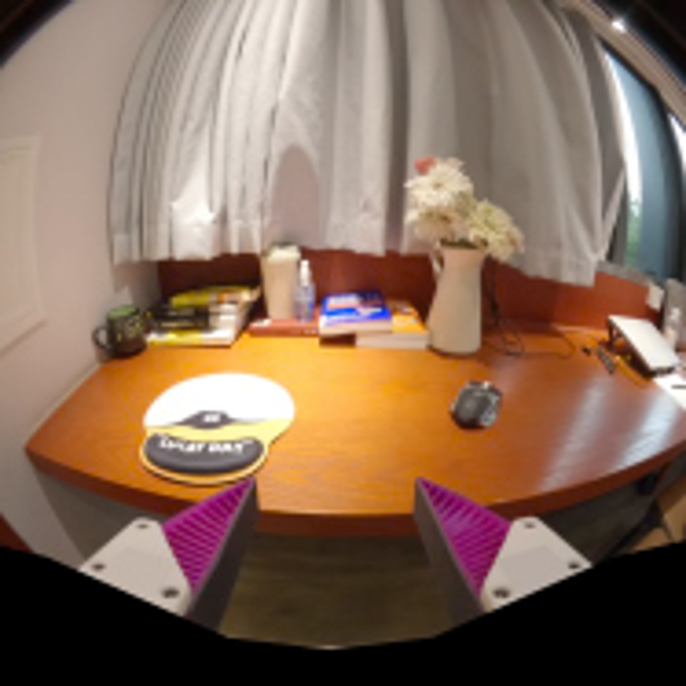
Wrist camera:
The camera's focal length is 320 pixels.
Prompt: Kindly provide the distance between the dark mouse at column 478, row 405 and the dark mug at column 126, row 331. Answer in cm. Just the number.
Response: 67.7

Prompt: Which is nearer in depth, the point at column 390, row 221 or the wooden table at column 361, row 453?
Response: wooden table at column 361, row 453

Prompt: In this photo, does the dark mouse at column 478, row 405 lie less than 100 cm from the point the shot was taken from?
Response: Yes.

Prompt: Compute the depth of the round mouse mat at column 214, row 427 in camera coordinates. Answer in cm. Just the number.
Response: 40.6

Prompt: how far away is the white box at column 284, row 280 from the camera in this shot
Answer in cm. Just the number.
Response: 69.2

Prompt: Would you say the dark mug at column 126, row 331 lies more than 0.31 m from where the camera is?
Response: Yes.

